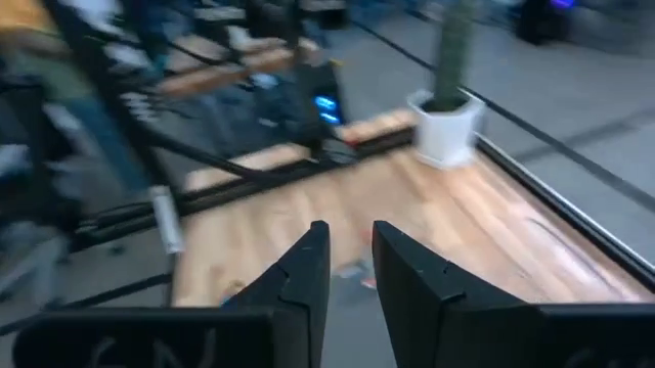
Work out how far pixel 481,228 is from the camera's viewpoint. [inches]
24.5in

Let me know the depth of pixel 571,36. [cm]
305.6cm

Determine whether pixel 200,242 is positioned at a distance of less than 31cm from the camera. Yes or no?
no

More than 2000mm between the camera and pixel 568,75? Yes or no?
yes

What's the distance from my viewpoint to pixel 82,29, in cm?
54.8cm

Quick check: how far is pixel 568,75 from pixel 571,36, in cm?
77.2cm

